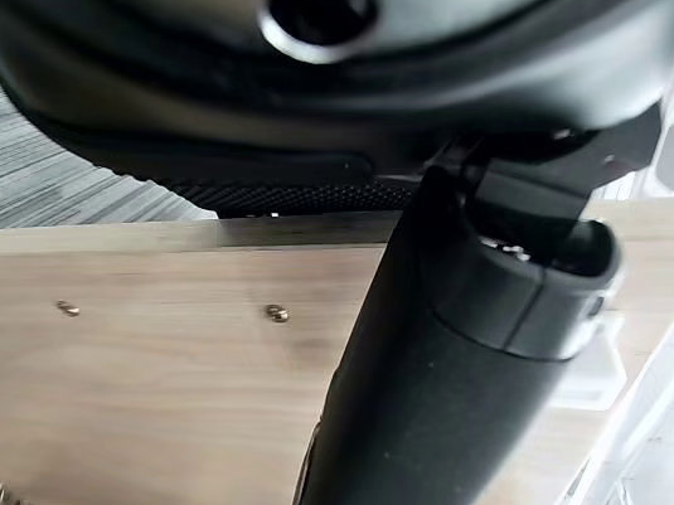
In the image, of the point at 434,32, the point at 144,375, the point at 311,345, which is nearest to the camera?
the point at 434,32

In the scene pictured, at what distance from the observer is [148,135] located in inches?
2.23

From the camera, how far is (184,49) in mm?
43

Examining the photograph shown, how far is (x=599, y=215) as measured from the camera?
3.35 inches

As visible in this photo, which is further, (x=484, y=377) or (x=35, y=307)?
(x=35, y=307)

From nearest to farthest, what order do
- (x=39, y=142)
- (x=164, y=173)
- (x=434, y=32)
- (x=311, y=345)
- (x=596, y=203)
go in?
(x=434, y=32) < (x=164, y=173) < (x=596, y=203) < (x=311, y=345) < (x=39, y=142)

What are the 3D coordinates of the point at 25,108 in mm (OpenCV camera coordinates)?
(-55, -25, 70)

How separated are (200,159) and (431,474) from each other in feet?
0.19

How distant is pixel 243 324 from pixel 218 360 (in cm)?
4.1

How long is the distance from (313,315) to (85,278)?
100mm

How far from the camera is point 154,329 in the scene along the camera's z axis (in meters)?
0.17

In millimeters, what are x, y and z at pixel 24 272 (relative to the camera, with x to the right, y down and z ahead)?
(-137, 9, 169)

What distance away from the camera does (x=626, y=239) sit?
7.9 cm

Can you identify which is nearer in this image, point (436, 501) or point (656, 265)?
point (436, 501)

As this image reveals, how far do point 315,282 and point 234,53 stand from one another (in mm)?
88

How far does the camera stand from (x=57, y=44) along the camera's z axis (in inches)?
1.75

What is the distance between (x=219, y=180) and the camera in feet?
0.22

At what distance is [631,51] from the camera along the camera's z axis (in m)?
0.04

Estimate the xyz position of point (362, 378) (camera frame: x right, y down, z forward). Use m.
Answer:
(0.004, 0.021, 0.061)

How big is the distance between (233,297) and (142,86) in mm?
106

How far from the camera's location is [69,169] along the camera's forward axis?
871 mm

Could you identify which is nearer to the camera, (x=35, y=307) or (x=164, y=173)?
(x=164, y=173)
